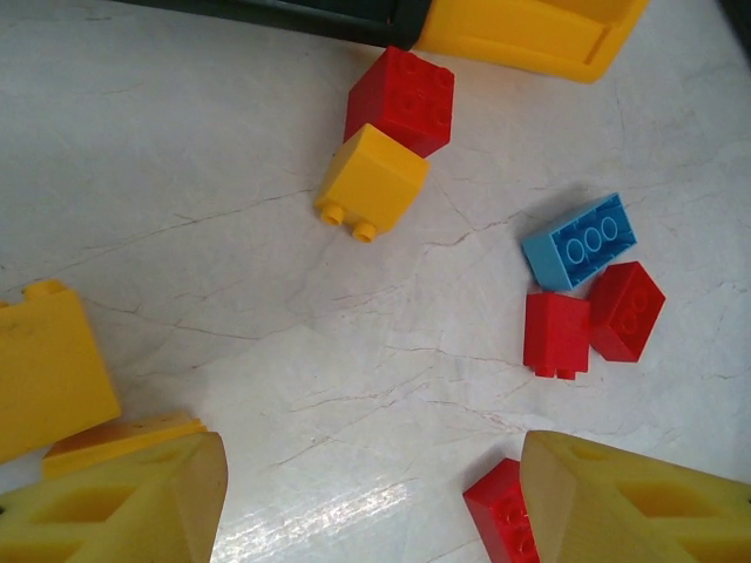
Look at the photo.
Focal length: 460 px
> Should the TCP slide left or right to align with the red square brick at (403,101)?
right
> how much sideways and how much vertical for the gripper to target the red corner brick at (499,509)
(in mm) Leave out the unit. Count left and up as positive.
(-57, -106)
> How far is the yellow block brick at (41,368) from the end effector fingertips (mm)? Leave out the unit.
94
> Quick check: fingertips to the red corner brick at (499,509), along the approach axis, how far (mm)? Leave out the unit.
69
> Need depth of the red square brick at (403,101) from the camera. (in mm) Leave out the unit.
177
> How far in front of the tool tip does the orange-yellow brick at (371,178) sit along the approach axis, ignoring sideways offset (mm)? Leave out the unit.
112
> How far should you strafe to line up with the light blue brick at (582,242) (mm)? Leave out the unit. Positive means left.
-112
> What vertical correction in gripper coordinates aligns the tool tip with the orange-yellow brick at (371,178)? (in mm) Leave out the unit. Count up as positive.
30
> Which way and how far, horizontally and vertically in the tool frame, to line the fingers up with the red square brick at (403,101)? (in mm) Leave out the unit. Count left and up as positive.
(-13, 58)
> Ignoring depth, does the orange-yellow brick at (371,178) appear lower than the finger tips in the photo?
no
